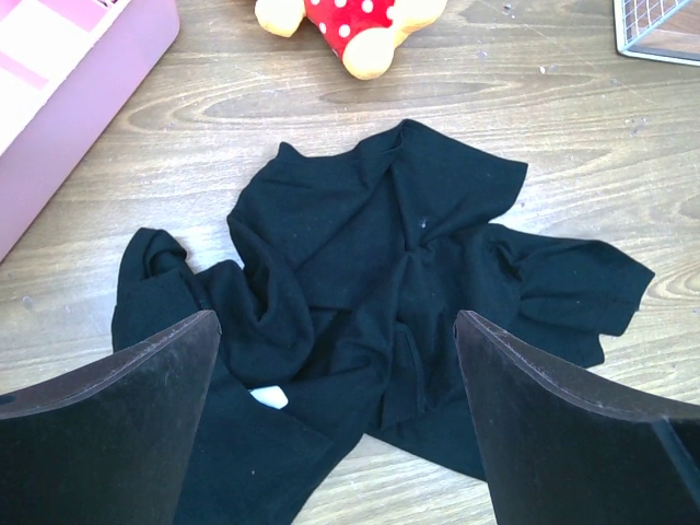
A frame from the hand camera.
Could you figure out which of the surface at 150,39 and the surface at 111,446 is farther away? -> The surface at 150,39
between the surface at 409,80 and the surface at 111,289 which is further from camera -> The surface at 409,80
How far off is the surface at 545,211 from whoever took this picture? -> ~15.0 inches
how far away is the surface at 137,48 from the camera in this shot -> ~11.8 inches
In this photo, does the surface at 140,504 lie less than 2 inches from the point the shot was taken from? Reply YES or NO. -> NO
